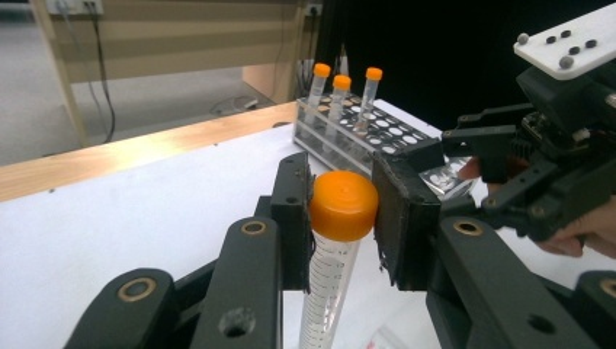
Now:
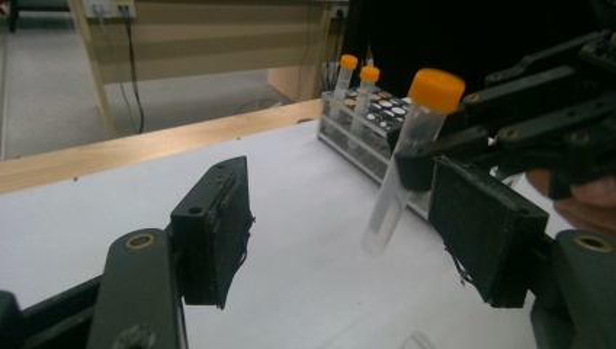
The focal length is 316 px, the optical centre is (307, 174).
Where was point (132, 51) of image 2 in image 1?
[101, 49]
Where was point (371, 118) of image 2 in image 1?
[344, 123]
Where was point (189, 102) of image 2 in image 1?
[162, 100]
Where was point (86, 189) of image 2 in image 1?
[64, 201]
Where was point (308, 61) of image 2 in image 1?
[283, 59]
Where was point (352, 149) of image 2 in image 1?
[326, 153]
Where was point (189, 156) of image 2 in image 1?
[167, 163]
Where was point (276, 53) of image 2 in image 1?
[251, 50]
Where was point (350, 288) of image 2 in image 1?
hidden
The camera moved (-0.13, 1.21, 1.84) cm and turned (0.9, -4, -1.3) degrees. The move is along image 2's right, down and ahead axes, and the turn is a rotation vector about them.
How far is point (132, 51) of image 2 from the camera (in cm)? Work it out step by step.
Same point in image 1: (101, 49)
Lens distortion: small
Corrected for the turn = (101, 49) rotated by (-0.9, 4, 1.3) degrees = (135, 55)
Shift in y = 55 - 51 = 4 px, too small to triangulate
Depth by eye: about 129.2 cm
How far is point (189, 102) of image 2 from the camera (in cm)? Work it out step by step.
Same point in image 1: (162, 100)
Lens distortion: small
Corrected for the turn = (162, 100) rotated by (-0.9, 4, 1.3) degrees = (190, 104)
Shift in y = 104 - 102 = 2 px, too small to triangulate
Depth by eye: about 206.9 cm
